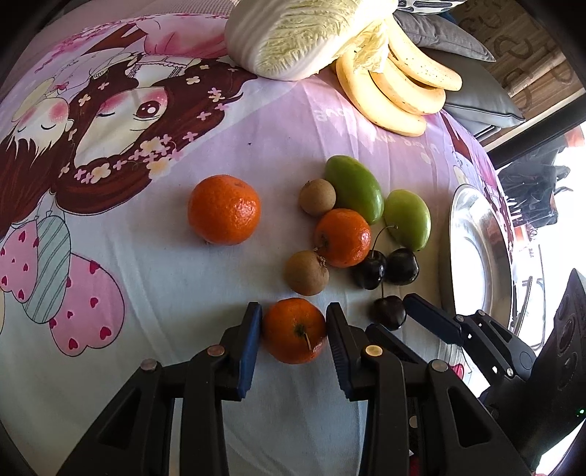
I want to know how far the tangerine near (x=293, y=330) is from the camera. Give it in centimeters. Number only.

10.6

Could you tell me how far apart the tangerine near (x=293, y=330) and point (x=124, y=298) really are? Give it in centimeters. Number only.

9.6

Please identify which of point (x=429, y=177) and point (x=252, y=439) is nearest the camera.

point (x=252, y=439)

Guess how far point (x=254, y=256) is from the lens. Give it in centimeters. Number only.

13.2

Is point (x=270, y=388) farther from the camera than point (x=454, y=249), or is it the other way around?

point (x=454, y=249)

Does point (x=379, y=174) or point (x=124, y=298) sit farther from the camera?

point (x=379, y=174)

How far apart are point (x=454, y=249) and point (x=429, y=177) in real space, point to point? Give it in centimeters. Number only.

9.0

